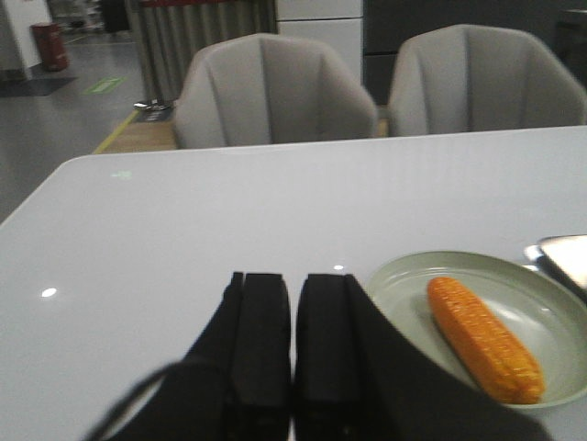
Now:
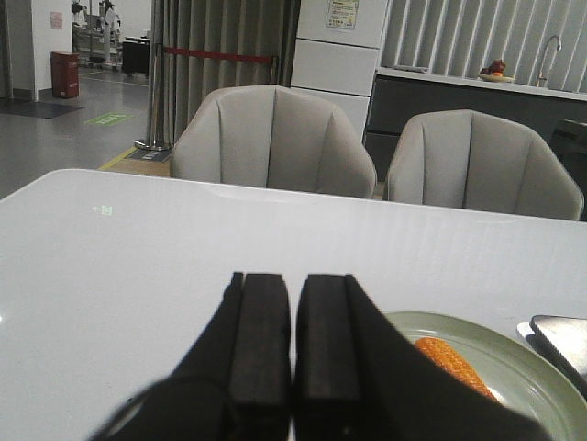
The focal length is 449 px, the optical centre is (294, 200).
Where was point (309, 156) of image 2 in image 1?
[308, 101]
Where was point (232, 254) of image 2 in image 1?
[247, 220]
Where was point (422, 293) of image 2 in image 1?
[432, 229]
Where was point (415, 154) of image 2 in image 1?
[414, 80]
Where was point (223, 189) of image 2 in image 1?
[228, 153]
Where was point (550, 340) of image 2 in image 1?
[558, 264]
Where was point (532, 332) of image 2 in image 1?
[541, 254]
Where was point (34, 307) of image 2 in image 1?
[77, 304]
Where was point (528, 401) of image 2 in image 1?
[540, 320]
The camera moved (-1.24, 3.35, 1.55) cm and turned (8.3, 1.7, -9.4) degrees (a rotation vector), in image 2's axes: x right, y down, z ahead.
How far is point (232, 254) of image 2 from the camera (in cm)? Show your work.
Same point in image 1: (247, 220)
Lens distortion: small
Corrected for the turn = (247, 220) rotated by (-8.3, -1.7, 9.4) degrees = (225, 277)
Parallax in y = 277 - 254 = 23 px
Pixels from centre = 277 - 200 = 77 px
Depth = (focal length * move down - pixels from centre * move ahead) / parallax = (449 * 3.35 - 77 * 1.55) / 23 = (1504.15 - 119.35) / 23 = 1384.8 / 23 = 60.2 cm
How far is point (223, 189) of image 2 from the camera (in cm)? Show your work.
Same point in image 1: (228, 153)
Lens distortion: small
Corrected for the turn = (228, 153) rotated by (-8.3, -1.7, 9.4) degrees = (218, 207)
Parallax in y = 207 - 189 = 18 px
Pixels from centre = 207 - 200 = 7 px
Depth = (focal length * move down - pixels from centre * move ahead) / parallax = (449 * 3.35 - 7 * 1.55) / 18 = (1504.15 - 10.85) / 18 = 1493.3 / 18 = 83.0 cm
